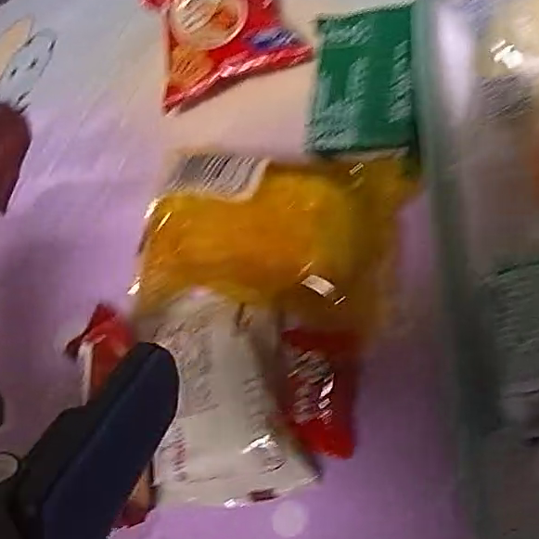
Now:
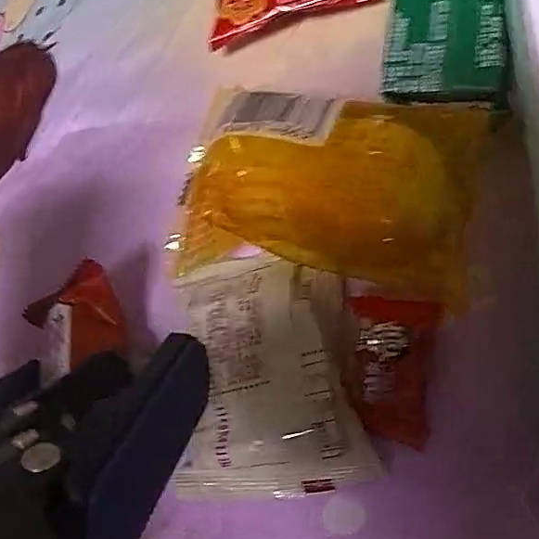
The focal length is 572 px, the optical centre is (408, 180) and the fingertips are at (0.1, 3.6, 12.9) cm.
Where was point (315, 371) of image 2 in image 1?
[254, 395]
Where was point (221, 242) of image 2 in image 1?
[172, 286]
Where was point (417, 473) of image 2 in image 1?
[347, 482]
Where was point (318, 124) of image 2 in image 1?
[245, 182]
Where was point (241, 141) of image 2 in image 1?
[181, 200]
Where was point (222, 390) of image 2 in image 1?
[179, 414]
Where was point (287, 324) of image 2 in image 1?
[230, 355]
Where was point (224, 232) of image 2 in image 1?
[174, 277]
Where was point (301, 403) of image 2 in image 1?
[244, 423]
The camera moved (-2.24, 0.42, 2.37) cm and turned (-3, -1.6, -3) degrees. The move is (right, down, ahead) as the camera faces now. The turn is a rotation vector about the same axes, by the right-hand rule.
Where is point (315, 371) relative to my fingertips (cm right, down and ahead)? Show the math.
Same point in image 1: (254, 395)
Lens distortion: too large to triangulate
Depth ~ 15.8 cm
Right of the camera ~ -2.7 cm
Down from the camera ~ 5.5 cm
Offset = (right, down, depth) - fingertips = (-2.7, 5.5, 15.8) - (0.1, 3.6, 12.9) = (-2.8, 1.9, 2.9) cm
Between the fingers? no
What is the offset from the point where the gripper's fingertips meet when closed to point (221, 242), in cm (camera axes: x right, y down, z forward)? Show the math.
Same point in image 1: (172, 286)
Lens distortion: too large to triangulate
Depth ~ 18.4 cm
Right of the camera ~ -6.3 cm
Down from the camera ~ 2.1 cm
Offset = (right, down, depth) - fingertips = (-6.3, 2.1, 18.4) - (0.1, 3.6, 12.9) = (-6.4, -1.5, 5.5) cm
Between the fingers? no
